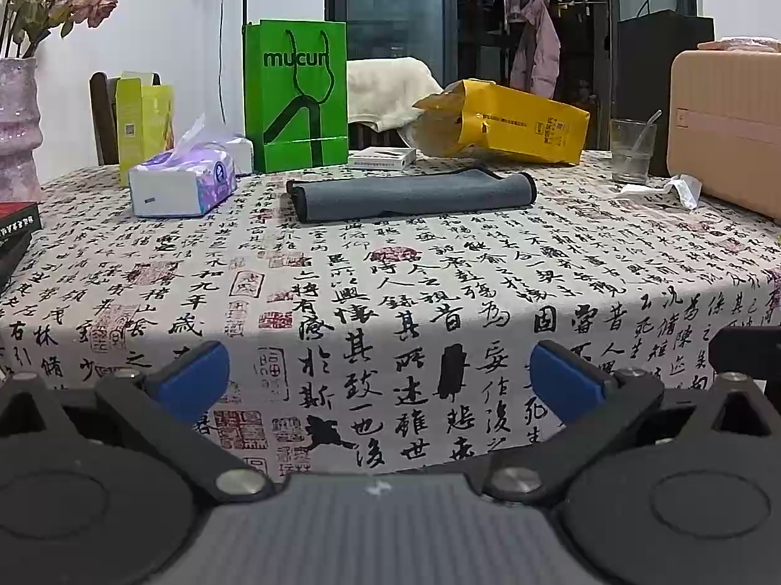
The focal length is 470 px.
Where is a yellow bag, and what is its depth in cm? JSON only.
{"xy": [518, 125], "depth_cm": 79.6}
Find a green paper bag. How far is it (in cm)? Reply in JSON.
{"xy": [293, 68], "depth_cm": 78.6}
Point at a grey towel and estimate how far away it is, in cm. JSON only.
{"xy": [465, 191], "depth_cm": 54.4}
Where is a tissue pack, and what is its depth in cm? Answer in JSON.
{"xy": [174, 185], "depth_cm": 51.6}
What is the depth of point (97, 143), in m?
1.045
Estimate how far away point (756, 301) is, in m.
0.333
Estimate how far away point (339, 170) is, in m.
0.822
